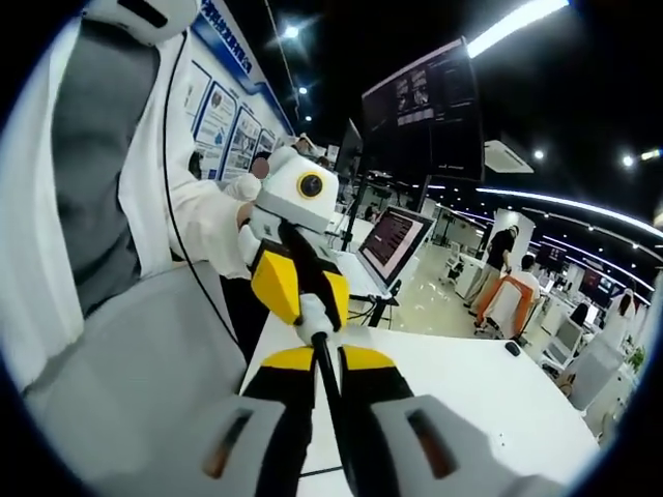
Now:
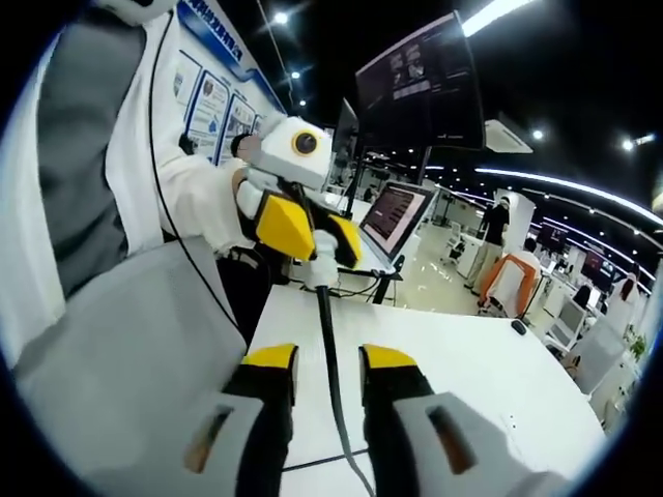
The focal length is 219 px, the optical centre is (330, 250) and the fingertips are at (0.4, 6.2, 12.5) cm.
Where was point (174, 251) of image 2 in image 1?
[183, 275]
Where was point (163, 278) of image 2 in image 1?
[172, 300]
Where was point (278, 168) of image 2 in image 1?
[282, 209]
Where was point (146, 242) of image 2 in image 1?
[157, 266]
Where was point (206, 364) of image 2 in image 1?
[208, 381]
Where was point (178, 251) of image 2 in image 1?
[187, 274]
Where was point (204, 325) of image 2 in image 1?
[208, 344]
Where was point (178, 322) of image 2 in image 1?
[185, 341]
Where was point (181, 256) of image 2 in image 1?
[190, 278]
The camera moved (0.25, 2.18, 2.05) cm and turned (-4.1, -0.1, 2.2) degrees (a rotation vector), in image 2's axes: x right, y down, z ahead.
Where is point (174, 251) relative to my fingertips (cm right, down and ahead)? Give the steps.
In image 1: (183, 275)
Lens distortion: too large to triangulate
Estimated depth ~ 24.5 cm
Right of the camera ~ -21.3 cm
Down from the camera ~ 0.1 cm
Offset = (right, down, depth) - fingertips = (-21.3, 0.1, 24.5) - (0.4, 6.2, 12.5) = (-21.7, -6.1, 12.0) cm
If I closed now, would that point be between the fingertips? no
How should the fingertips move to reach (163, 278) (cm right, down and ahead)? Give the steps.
In image 1: (172, 300)
Lens distortion: too large to triangulate
Estimated depth ~ 21.9 cm
Right of the camera ~ -21.4 cm
Down from the camera ~ 3.6 cm
Offset = (right, down, depth) - fingertips = (-21.4, 3.6, 21.9) - (0.4, 6.2, 12.5) = (-21.8, -2.6, 9.4) cm
If I closed now, would that point be between the fingertips? no
